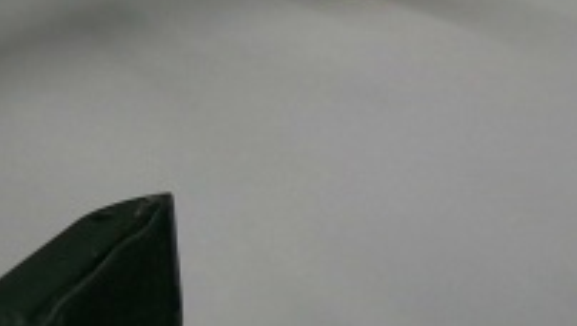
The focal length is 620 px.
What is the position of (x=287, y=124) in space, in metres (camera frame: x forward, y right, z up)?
(0.294, 0.001, 0.018)

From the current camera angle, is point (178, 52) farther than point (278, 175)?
Yes

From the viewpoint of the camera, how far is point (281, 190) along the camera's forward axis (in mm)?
260

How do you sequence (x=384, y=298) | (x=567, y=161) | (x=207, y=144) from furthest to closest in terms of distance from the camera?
1. (x=207, y=144)
2. (x=567, y=161)
3. (x=384, y=298)

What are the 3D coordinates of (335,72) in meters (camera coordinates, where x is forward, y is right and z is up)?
(0.320, 0.025, 0.046)

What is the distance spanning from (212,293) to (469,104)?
0.140 meters

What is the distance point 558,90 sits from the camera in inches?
10.66

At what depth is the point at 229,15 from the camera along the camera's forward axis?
1.290ft

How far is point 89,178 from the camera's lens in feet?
0.966

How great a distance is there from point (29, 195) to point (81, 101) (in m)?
0.072

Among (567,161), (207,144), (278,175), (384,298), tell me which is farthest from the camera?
(207,144)

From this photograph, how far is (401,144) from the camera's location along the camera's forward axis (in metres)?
0.266

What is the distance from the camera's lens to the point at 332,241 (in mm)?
232

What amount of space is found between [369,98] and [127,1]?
8.51 inches

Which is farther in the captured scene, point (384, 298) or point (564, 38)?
point (564, 38)

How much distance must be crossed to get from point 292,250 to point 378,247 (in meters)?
0.032

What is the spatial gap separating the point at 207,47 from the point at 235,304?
0.622ft

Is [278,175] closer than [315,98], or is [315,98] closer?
[278,175]

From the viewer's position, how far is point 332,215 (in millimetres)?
242

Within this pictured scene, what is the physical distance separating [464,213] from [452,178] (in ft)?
0.064

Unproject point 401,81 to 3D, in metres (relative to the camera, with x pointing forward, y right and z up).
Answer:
(0.302, 0.056, 0.040)

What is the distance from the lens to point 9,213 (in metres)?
0.288

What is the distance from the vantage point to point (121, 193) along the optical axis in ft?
0.926
